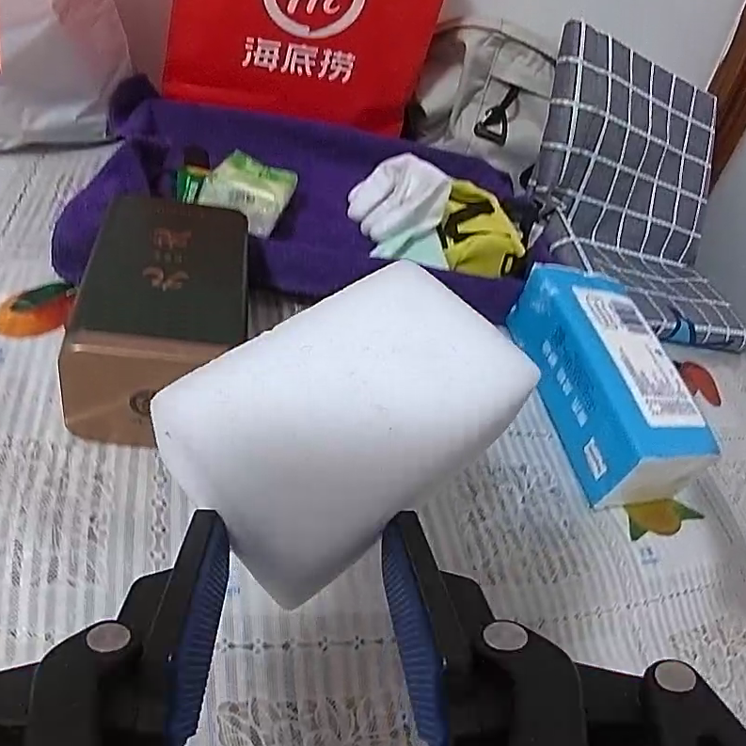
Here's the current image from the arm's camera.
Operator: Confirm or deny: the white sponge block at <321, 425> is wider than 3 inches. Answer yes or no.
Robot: no
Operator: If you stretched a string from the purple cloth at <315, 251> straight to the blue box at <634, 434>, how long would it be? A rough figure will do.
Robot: 8 inches
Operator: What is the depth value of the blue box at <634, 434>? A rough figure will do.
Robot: 11 inches
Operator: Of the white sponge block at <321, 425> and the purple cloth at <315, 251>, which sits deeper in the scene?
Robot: the purple cloth
